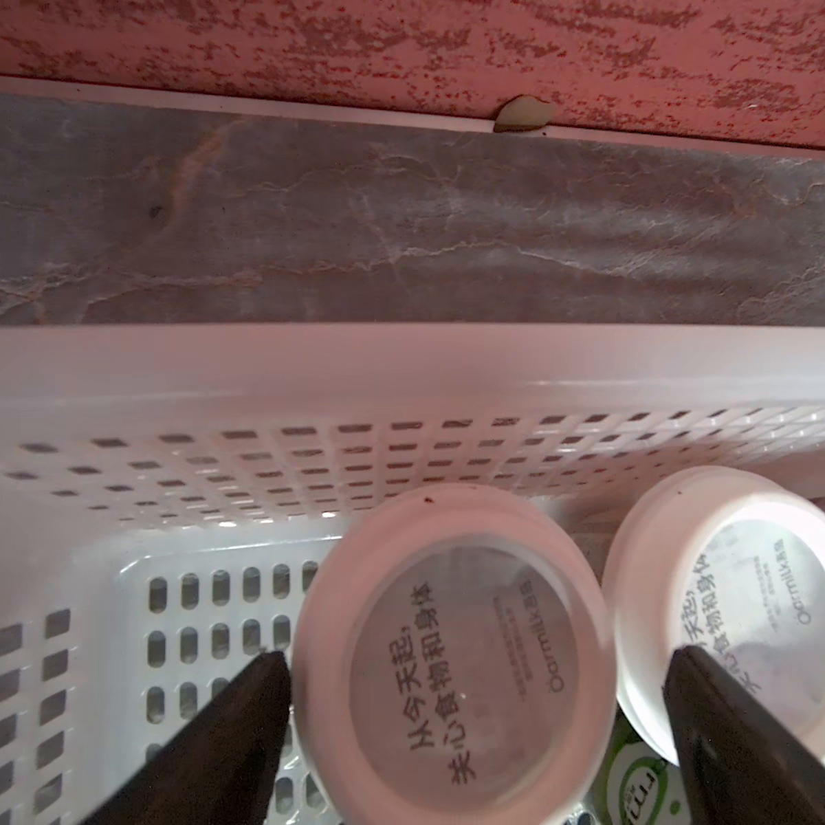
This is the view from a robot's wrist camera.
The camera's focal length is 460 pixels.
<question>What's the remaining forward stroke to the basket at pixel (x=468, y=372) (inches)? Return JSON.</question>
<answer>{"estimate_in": 0.5}</answer>
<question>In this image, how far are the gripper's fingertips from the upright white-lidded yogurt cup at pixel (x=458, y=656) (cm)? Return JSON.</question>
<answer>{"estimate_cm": 0.5}</answer>
